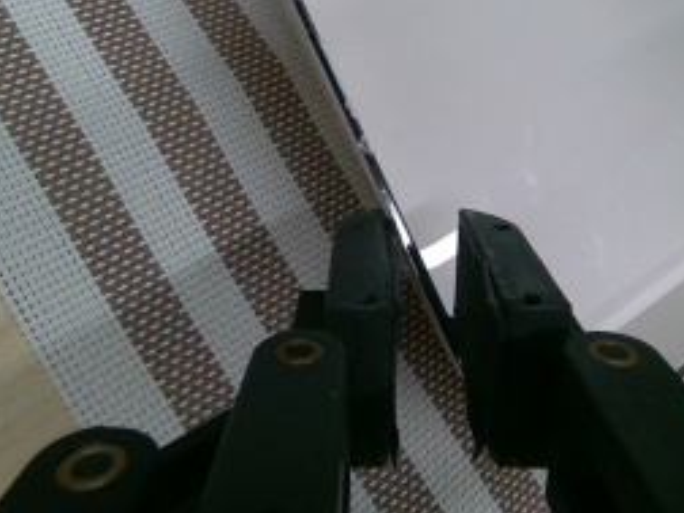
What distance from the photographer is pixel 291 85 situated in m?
0.14

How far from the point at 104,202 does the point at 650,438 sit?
0.335ft

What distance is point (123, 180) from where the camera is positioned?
0.12 meters

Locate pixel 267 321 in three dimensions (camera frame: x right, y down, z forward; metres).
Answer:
(-0.015, 0.013, 0.122)

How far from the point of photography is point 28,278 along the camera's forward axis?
0.362 ft

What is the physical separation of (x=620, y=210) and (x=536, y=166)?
0.099 feet

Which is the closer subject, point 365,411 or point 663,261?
point 365,411

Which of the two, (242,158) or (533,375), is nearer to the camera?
(533,375)

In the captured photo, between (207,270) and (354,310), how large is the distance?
0.183ft

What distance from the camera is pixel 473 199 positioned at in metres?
0.12

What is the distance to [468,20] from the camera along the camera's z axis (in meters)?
0.13

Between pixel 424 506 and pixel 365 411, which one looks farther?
pixel 424 506

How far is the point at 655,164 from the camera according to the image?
0.15m

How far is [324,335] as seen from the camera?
7.3cm

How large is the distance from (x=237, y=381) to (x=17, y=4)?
0.292ft

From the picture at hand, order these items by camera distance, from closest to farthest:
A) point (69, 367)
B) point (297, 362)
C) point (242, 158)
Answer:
point (297, 362), point (69, 367), point (242, 158)

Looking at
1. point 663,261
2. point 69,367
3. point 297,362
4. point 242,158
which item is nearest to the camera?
point 297,362

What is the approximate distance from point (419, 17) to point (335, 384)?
0.09 metres

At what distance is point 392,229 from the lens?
0.312 ft

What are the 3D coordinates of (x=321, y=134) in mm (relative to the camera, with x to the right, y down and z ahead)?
(-5, -28, 136)

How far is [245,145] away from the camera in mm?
130

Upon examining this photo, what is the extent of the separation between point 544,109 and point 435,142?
36 millimetres

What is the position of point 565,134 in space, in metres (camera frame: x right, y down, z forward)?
(0.055, -0.030, 0.141)
